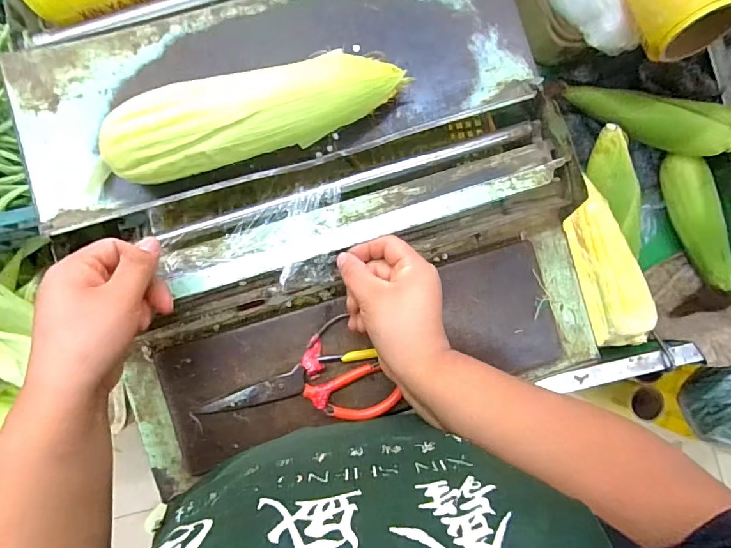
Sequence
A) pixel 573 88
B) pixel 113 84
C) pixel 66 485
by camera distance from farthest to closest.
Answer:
pixel 573 88 > pixel 113 84 > pixel 66 485

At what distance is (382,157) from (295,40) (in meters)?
0.148

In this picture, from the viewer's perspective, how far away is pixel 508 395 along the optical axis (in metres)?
0.321

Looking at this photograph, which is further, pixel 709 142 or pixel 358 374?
pixel 709 142

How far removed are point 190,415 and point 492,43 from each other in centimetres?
44.7

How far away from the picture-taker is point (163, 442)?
0.436 m

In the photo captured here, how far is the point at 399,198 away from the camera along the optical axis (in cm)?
41.9

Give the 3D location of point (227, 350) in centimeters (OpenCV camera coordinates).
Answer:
(-13.1, 7.2, 42.1)

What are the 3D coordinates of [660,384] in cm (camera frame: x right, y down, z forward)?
(73.4, 27.4, 110.0)

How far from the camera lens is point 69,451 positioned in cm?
28.1

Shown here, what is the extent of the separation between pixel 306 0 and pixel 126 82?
184 mm

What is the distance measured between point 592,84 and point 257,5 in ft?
1.590

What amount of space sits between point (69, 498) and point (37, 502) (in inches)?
0.70

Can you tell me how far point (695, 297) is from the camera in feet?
2.080

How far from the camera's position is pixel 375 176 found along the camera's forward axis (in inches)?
16.40

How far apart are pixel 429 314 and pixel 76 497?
10.54 inches

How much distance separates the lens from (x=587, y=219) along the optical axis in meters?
0.565

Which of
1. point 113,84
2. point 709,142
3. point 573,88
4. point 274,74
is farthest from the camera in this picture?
point 573,88

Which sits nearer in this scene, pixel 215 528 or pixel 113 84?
pixel 215 528

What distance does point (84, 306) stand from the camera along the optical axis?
11.55 inches

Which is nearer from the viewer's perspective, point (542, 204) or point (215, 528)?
point (215, 528)

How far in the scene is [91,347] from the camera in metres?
0.285

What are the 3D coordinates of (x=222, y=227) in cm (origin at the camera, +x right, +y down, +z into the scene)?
(-12.8, -4.2, 39.8)
